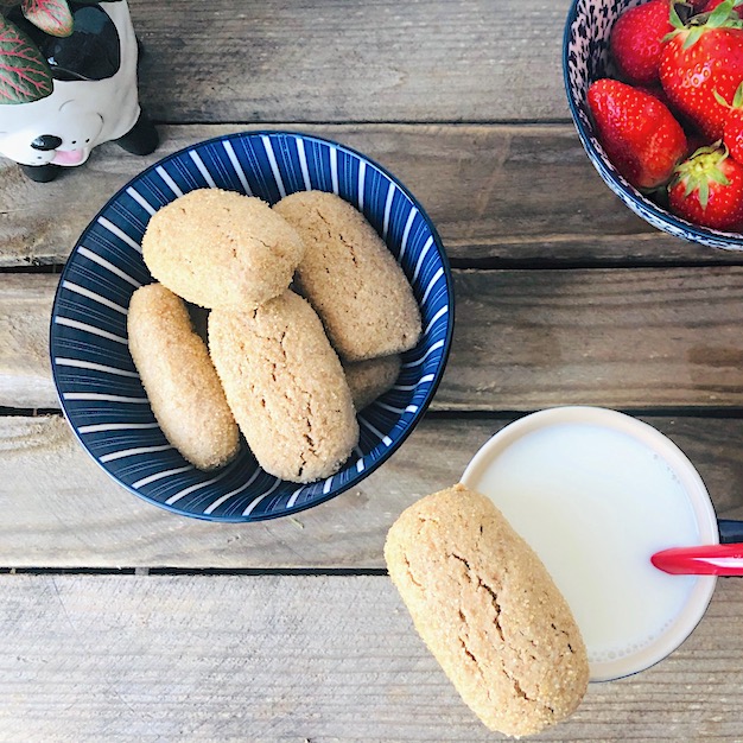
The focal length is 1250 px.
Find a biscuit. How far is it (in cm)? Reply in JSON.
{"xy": [487, 611], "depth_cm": 40.1}
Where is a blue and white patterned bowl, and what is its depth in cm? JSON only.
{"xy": [121, 271], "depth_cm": 44.0}
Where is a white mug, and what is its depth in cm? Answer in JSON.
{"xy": [609, 525], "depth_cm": 44.4}
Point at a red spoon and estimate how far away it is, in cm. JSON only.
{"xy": [729, 559], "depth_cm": 41.3}
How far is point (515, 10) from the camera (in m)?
0.487
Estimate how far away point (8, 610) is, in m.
0.476
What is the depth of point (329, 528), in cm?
47.2
